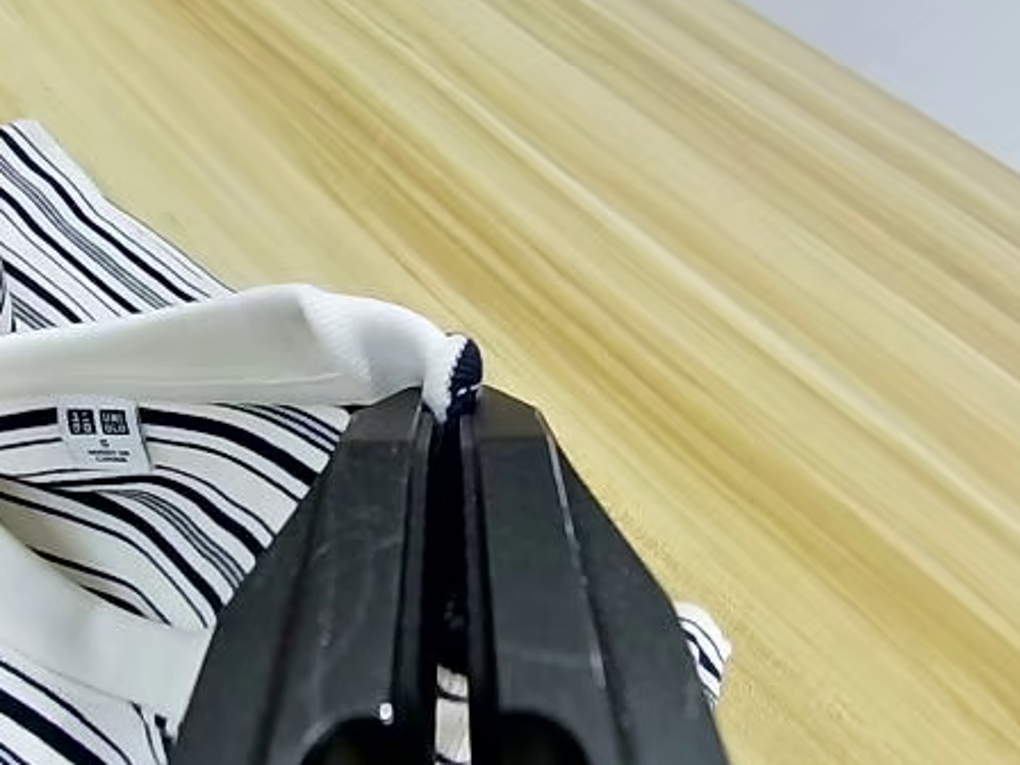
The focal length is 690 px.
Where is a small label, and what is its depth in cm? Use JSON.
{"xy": [101, 429], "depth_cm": 15.1}
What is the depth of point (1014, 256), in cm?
53.9
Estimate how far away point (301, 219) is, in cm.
29.4
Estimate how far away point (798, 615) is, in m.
0.240
